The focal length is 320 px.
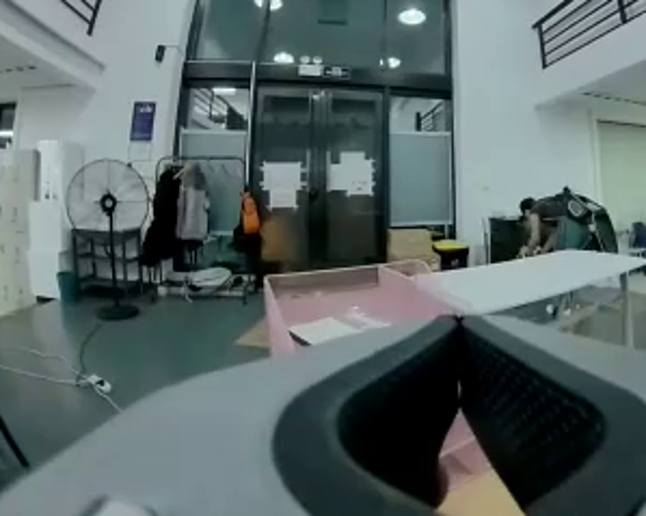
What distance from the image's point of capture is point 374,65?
12.242ft

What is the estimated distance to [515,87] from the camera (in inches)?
134.34

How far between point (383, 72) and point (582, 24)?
2708mm

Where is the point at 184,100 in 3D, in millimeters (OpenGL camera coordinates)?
(-1836, 1810, -3903)

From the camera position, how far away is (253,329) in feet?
9.992

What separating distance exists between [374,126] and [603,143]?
11.844 ft

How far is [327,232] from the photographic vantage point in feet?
13.549

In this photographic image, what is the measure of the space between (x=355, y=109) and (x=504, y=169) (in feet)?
6.997

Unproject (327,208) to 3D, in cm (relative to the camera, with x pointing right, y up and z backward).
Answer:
(4.1, 59.7, -407.8)

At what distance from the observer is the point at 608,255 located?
4.633ft

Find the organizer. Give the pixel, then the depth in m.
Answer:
(331, 299), 0.682 m

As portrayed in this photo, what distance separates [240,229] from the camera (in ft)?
12.338

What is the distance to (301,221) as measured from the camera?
13.497 feet

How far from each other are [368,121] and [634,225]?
440.7cm

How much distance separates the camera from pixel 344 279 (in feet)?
2.259
